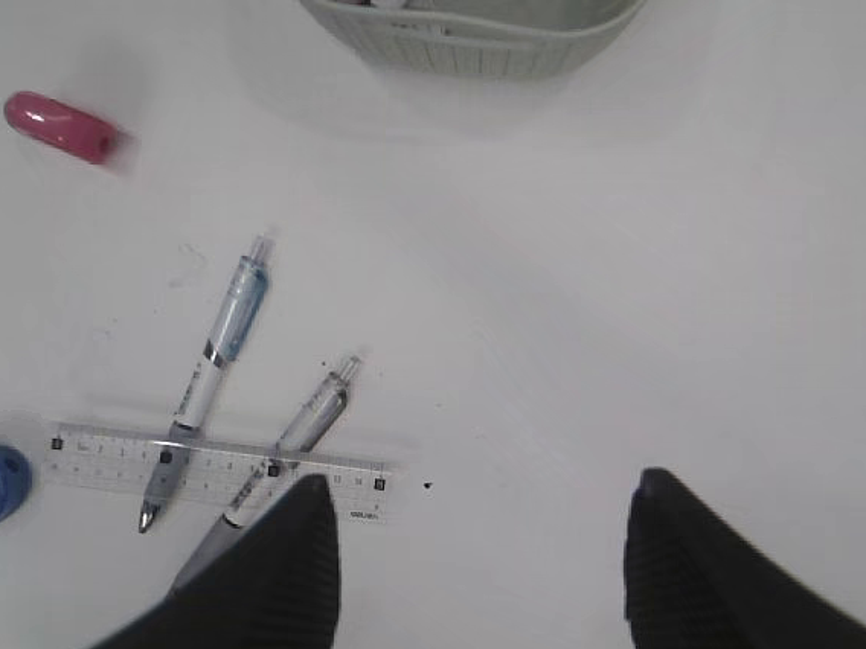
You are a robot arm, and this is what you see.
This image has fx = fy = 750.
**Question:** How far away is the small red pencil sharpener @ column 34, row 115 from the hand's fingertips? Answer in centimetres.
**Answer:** 30.3 centimetres

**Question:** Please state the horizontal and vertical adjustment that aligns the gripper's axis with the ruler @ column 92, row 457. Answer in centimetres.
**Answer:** 17.7 centimetres left, then 12.4 centimetres down

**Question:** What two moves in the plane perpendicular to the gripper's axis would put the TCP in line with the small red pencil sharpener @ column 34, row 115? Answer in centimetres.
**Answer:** 18.6 centimetres left, then 2.6 centimetres up

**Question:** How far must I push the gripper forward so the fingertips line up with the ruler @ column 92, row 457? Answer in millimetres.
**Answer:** 203 millimetres

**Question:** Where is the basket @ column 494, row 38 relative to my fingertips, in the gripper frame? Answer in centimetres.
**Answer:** 1.0 centimetres right, then 5.9 centimetres up, then 19.7 centimetres forward

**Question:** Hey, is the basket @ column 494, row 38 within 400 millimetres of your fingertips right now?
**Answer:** Yes

